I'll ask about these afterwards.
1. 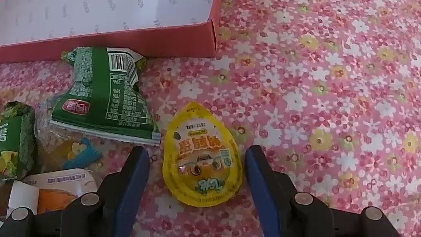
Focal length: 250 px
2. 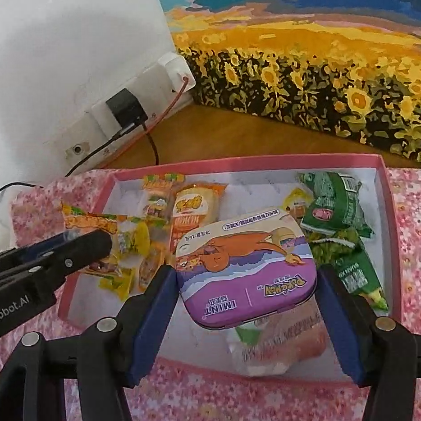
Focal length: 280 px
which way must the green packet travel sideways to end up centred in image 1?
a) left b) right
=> b
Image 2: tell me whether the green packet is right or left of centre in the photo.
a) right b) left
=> a
